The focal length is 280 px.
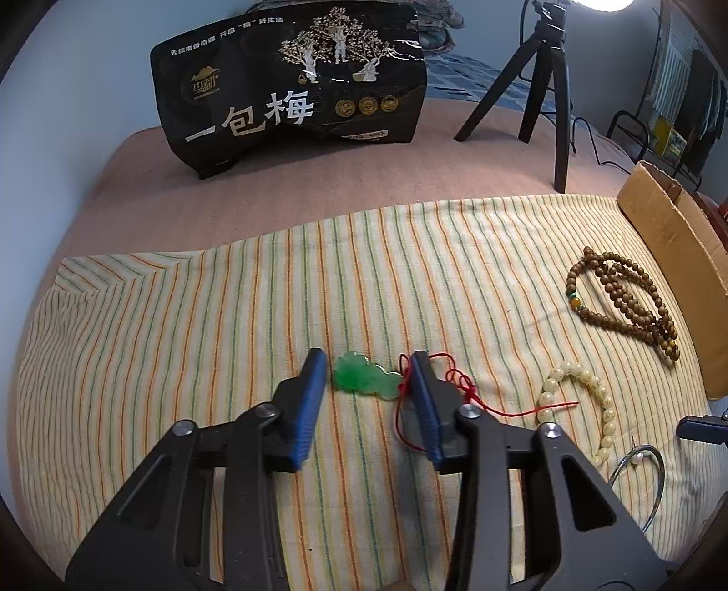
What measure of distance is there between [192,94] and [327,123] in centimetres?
11.8

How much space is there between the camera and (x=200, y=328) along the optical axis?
122 millimetres

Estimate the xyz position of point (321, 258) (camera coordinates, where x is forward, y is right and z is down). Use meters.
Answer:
(0.150, -0.023, -0.015)

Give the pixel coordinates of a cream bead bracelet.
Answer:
(587, 398)

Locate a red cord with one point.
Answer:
[473, 394]

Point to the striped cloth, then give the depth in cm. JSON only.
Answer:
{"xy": [181, 341], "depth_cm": 11.7}

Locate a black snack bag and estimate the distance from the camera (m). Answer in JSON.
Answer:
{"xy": [291, 86], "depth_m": 0.170}

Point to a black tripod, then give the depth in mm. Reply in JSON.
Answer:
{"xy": [541, 91], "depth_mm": 211}

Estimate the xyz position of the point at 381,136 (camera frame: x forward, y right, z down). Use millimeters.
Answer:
(232, 16, -139)

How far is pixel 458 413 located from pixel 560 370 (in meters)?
0.08

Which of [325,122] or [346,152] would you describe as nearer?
[325,122]

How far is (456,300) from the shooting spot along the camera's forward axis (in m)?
0.14

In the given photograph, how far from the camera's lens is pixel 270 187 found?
0.20 meters

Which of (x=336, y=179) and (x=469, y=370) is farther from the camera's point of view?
(x=336, y=179)

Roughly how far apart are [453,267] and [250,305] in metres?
0.11

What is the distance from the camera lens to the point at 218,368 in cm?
11.2

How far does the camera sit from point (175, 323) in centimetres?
12.2

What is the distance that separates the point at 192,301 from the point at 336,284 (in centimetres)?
8.0

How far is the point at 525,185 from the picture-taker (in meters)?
0.21

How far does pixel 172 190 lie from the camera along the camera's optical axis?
7.94 inches

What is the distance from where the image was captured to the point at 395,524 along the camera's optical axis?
77 mm

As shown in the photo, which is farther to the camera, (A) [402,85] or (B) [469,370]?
(A) [402,85]

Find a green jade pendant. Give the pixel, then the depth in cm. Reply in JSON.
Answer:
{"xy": [366, 378], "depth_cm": 11.3}
